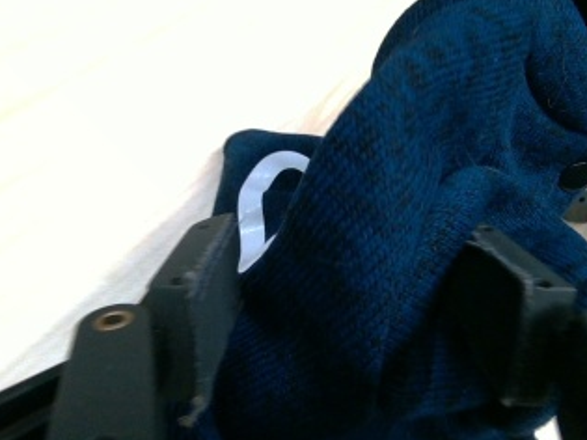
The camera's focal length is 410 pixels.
Q: How far apart, point to point, are the spot at x=90, y=30 and the knit at x=431, y=211? Reply in plain English.
A: I'd say 0.237 meters.
Q: what is distance between the spot at x=245, y=77 and the spot at x=172, y=241
Reply in plain English.
A: They're about 0.114 meters apart.
Q: What depth does the camera see the knit at x=431, y=211 at? Reply in plain English.
A: Somewhere near 0.087 meters.
